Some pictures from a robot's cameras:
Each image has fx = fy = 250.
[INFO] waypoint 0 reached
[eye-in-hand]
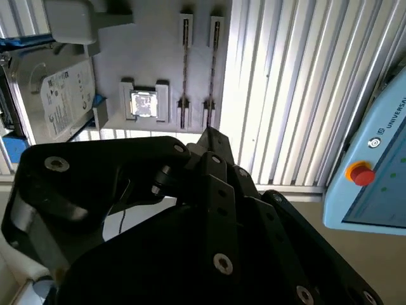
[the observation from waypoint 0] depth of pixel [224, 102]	36.0 cm
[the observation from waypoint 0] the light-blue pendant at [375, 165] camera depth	37.0 cm
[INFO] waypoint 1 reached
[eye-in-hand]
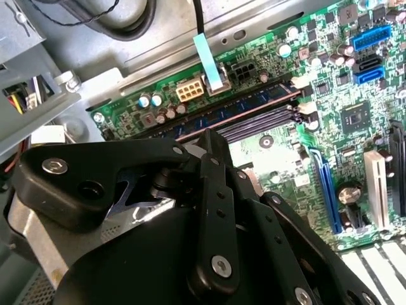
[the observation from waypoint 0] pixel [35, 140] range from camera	22.0 cm
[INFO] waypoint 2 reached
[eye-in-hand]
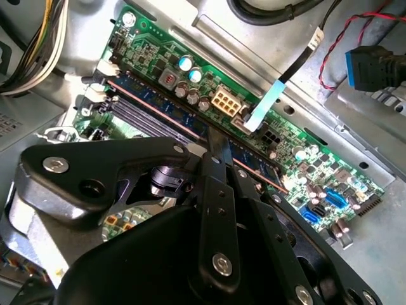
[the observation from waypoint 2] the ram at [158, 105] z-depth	15.5 cm
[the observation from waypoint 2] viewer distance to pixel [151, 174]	10.5 cm
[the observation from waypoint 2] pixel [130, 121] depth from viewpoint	18.3 cm
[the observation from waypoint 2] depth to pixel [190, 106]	17.3 cm
